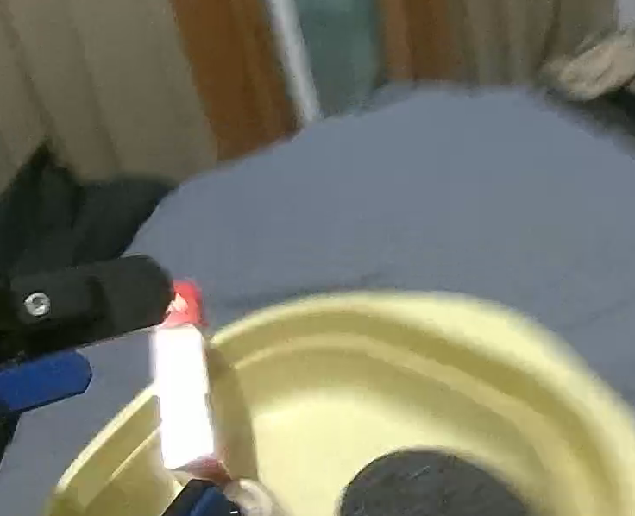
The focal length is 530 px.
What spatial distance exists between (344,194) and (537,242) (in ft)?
0.738

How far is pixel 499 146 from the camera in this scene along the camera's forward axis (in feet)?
1.836

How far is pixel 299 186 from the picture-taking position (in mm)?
620

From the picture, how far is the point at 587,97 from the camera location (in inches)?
64.05

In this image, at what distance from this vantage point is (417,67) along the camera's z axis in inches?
75.44

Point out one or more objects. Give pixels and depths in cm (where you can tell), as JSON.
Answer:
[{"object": "yellow tray", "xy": [574, 380]}, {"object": "grey bed", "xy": [523, 191], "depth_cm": 47.1}]

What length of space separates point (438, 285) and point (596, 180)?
19.8 cm

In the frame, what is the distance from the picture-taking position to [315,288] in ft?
1.433

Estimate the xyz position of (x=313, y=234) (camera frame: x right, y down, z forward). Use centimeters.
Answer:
(-0.4, -2.2, 51.6)

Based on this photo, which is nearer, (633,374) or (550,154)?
(633,374)

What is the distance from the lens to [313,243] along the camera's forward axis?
50.2 cm

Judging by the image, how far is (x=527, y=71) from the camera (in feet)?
6.082

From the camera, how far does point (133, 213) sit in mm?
632

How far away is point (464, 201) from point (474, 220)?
35 mm

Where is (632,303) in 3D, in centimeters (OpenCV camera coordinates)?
(20.4, 2.5, 31.2)

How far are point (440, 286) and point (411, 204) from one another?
0.138 m

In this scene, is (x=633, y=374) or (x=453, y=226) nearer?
(x=633, y=374)

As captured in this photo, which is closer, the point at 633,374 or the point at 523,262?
the point at 633,374
